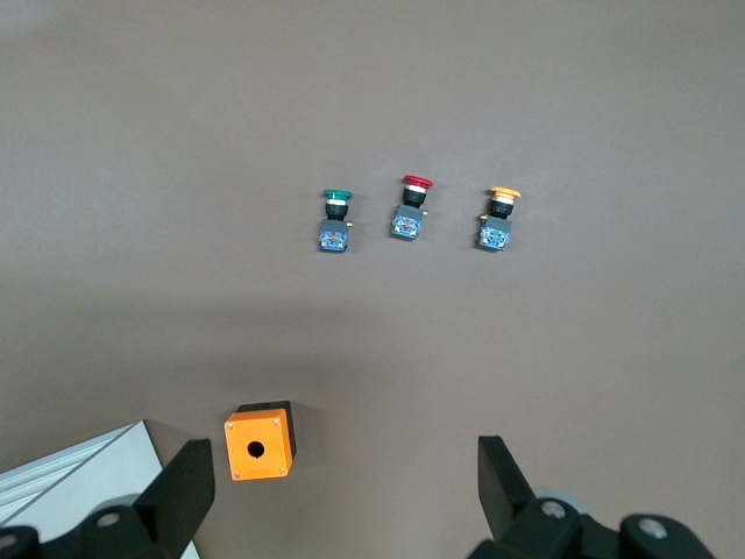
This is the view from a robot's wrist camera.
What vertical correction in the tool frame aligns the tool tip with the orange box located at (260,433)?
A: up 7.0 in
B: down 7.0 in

B

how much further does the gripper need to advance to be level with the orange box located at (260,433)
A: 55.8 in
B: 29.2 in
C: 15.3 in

C

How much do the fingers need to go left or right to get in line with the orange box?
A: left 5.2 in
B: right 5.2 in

A

